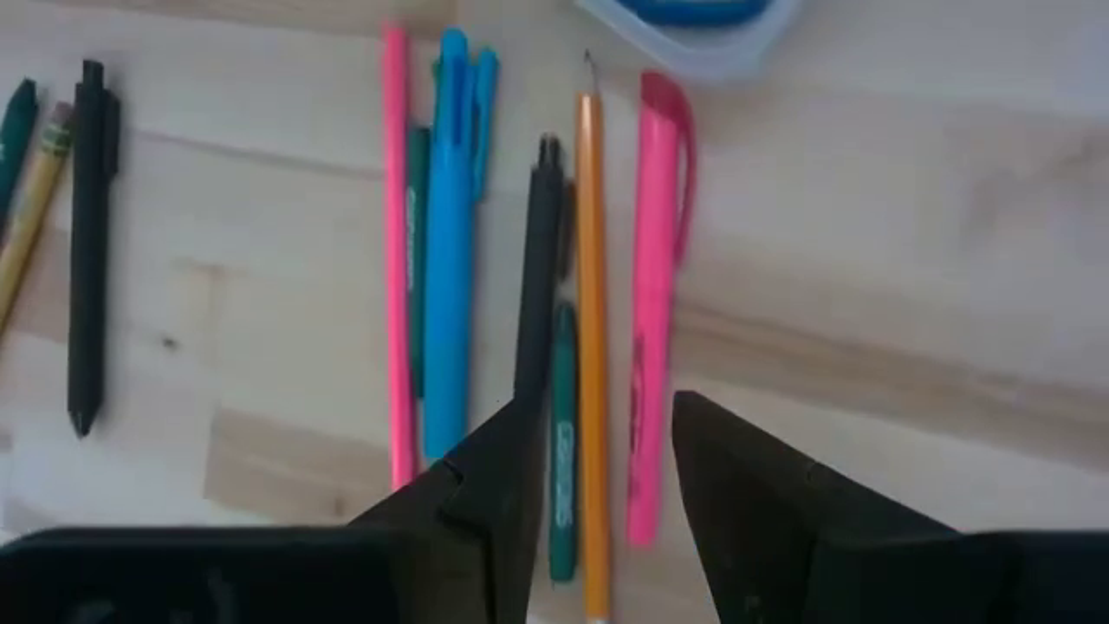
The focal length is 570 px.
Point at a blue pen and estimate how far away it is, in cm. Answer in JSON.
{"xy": [468, 80], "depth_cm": 17.0}
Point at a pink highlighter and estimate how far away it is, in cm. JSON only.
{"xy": [664, 106], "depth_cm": 15.8}
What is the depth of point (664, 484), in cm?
17.1
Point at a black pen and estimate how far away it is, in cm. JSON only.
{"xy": [97, 104], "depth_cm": 21.0}
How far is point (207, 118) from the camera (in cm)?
20.5
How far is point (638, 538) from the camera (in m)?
0.167
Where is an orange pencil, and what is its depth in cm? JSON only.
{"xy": [591, 129], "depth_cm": 16.8}
